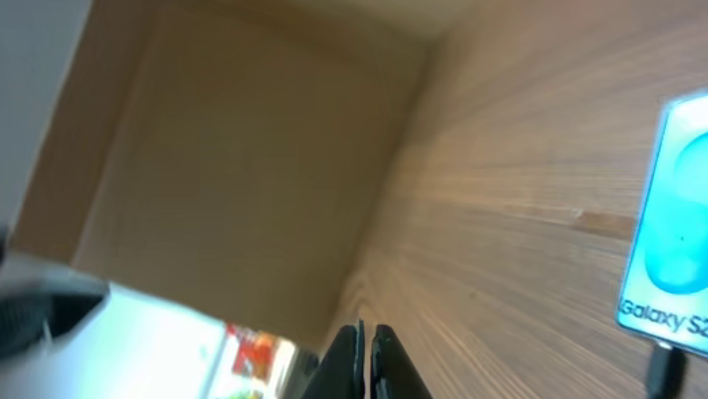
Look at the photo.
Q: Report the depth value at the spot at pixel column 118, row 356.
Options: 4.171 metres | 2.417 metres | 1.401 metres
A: 2.417 metres
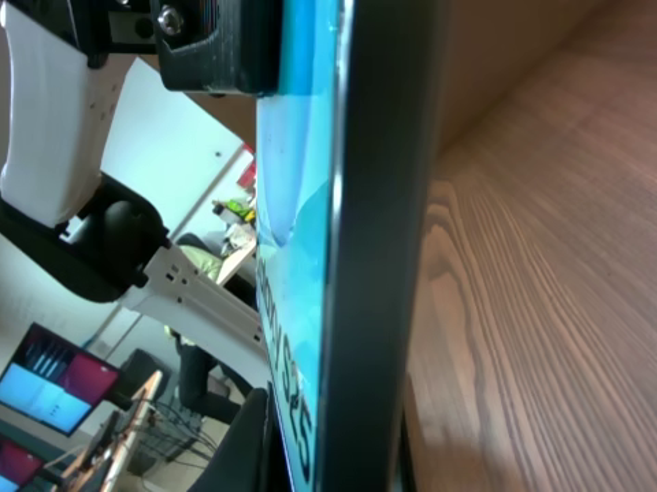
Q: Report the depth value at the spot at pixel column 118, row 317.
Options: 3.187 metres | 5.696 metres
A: 3.187 metres
